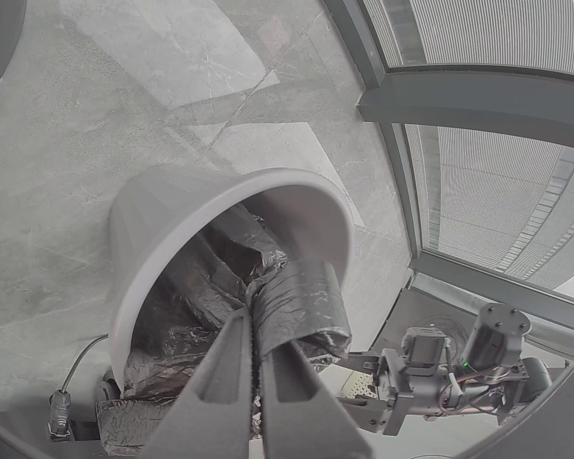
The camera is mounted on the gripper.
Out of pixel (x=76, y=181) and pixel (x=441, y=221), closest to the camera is pixel (x=76, y=181).
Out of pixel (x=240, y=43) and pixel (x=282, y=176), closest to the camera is pixel (x=282, y=176).
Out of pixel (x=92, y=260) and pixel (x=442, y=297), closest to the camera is pixel (x=92, y=260).
